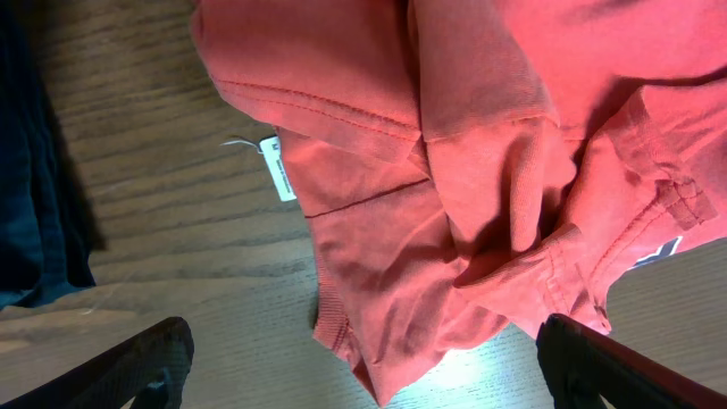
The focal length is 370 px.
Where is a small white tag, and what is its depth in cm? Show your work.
Pixel: (270, 142)
Opposite edges: (268, 137), (286, 200)
Apparent size = sqrt((286 - 268)^2 + (200 - 137)^2) = 66 px
True size ≈ 3.2 cm
Distance = focal length * true size / apparent size = 370 * 3.2 / 66 = 17.9 cm
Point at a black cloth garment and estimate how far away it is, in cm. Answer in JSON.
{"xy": [43, 232], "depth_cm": 15.5}
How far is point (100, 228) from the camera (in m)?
0.184
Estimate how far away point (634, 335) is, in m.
0.236
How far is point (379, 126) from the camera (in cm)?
14.8
